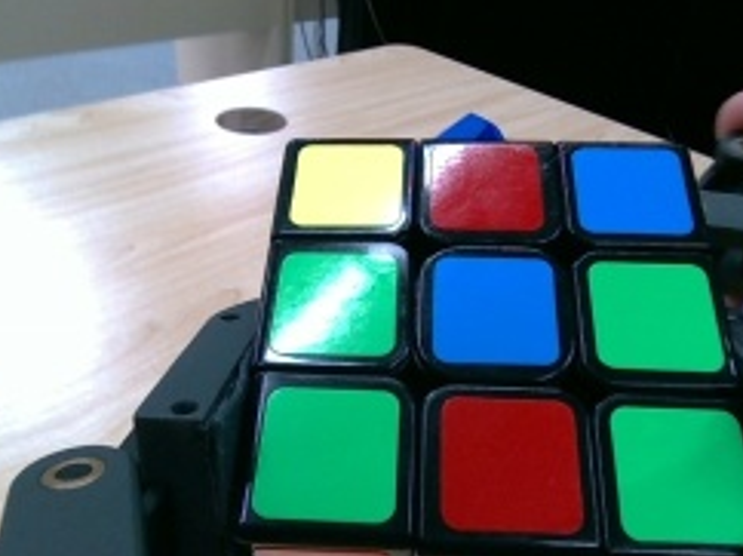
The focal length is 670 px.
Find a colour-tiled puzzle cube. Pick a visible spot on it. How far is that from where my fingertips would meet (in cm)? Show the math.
Where the fingertips would meet: pixel (467, 347), depth ≈ 11.2 cm
Colour-tiled puzzle cube: pixel (505, 468), depth ≈ 8.1 cm
Ahead = object depth - fingertip depth = 8.1 - 11.2 = -3.1 cm
Right of the fingertips ≈ 0.2 cm
Down from the fingertips ≈ 1.4 cm
Straight-line distance = √(ahead² + right² + down²) = √((-3.1)² + 0.2² + 1.4²) = 3.4 cm
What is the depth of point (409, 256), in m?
0.10
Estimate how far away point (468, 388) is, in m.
0.09
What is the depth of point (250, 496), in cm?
7.9
